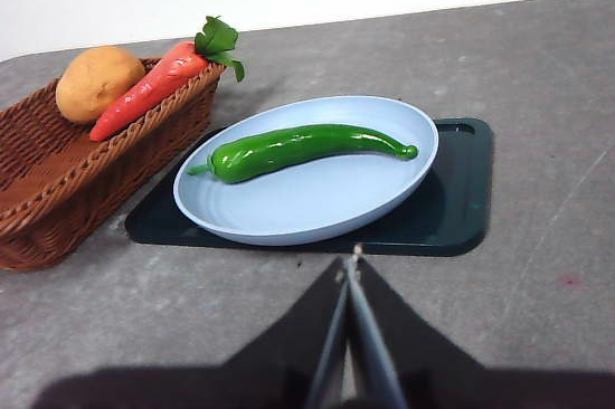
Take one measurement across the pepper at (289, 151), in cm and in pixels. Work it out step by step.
True span ≈ 14.6 cm
Edges: (206, 163), (392, 137)
Span in the image = √((392 − 206)² + (163 − 137)²) = 188 px
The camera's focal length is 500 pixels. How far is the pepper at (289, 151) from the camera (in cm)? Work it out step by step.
Depth = focal length × true span / span in the image = 500 × 14.6 / 188 = 38.8 cm
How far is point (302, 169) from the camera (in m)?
0.406
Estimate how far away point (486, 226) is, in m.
0.319
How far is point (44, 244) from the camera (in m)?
0.340
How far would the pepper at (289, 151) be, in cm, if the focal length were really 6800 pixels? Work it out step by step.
Depth = focal length × true span / span in the image = 6800 × 14.6 / 188 = 528.1 cm
